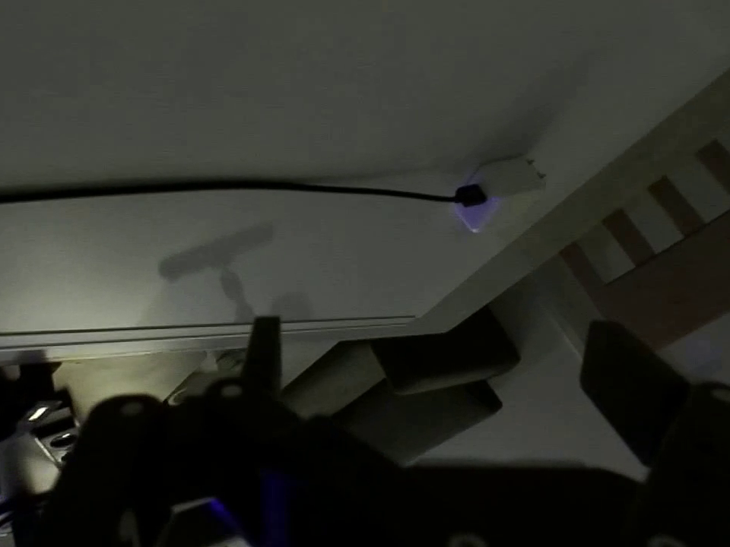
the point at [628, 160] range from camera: 508 mm
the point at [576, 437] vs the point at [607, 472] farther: The point at [576, 437]
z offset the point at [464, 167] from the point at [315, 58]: 137 mm
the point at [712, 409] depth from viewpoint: 113 mm
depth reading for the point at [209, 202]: 271 mm
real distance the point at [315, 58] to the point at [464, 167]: 162 mm
